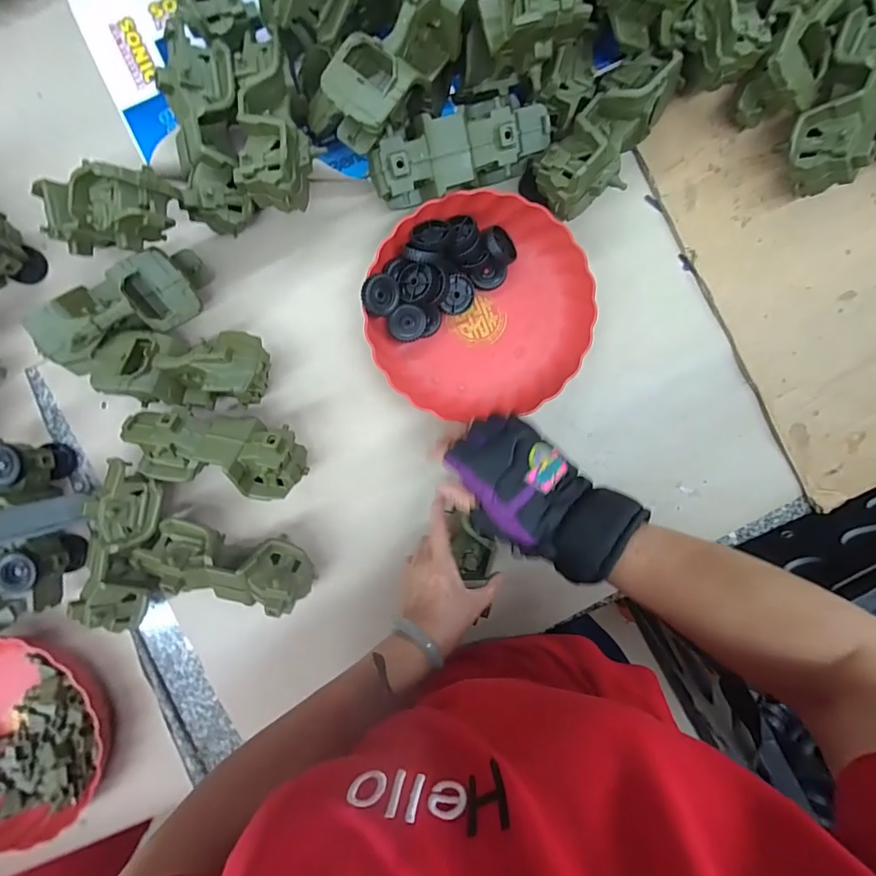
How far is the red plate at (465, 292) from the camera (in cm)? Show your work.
Opposite edges: (362, 305), (597, 305)
True size ≈ 26.2 cm
Size in the image = 597 − 362 = 235 px
Focal length ≈ 460 px
Depth = focal length × true size ÷ size in the image = 460 × 26.2 ÷ 235 = 51.3 cm
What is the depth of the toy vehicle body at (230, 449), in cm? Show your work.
Opposite edges: (121, 433), (307, 468)
True size ≈ 21.0 cm
Size in the image = √((307 − 121)² + (468 − 433)²) = 189 px
Depth = focal length × true size ÷ size in the image = 460 × 21.0 ÷ 189 = 51.1 cm
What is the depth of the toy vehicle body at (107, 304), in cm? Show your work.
Opposite edges: (37, 350), (206, 266)
True size ≈ 20.6 cm
Size in the image = √((206 − 37)² + (350 − 266)²) = 189 px
Depth = focal length × true size ÷ size in the image = 460 × 20.6 ÷ 189 = 50.1 cm
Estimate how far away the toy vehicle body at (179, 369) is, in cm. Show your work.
Opposite edges: (90, 368), (269, 370)
True size ≈ 19.7 cm
Size in the image = √((269 − 90)² + (370 − 368)²) = 179 px
Depth = focal length × true size ÷ size in the image = 460 × 19.7 ÷ 179 = 50.6 cm
